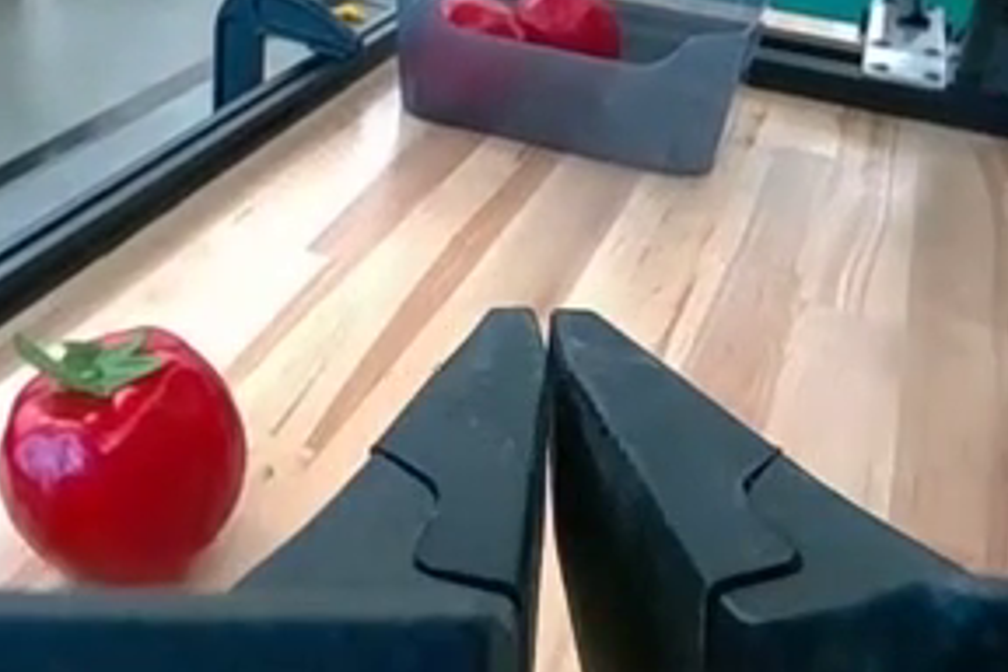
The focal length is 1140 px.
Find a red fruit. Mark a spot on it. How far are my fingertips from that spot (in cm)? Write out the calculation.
Where the fingertips would meet: pixel (553, 369), depth ≈ 11.0 cm
Red fruit: pixel (127, 439), depth ≈ 29.2 cm
Forward = object depth - fingertip depth = 29.2 - 11.0 = 18.2 cm
Right of the fingertips ≈ -9.3 cm
Down from the fingertips ≈ 5.0 cm
Distance = √(forward² + right² + down²) = √(18.2² + (-9.3)² + 5.0²) = 21.0 cm
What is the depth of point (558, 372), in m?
0.09
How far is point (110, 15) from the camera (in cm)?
352.1
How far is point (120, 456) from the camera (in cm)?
29.0
